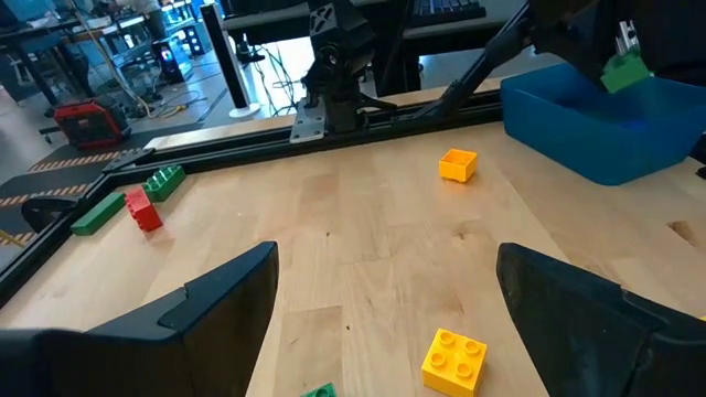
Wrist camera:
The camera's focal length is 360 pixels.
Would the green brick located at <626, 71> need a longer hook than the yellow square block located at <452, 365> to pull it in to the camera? yes
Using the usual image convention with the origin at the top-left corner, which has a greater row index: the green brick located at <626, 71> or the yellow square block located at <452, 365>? the yellow square block
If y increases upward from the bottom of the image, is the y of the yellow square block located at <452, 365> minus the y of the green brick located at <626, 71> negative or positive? negative
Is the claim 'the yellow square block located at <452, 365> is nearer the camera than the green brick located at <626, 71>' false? no
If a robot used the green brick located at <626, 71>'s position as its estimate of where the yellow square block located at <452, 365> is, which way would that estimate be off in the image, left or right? right
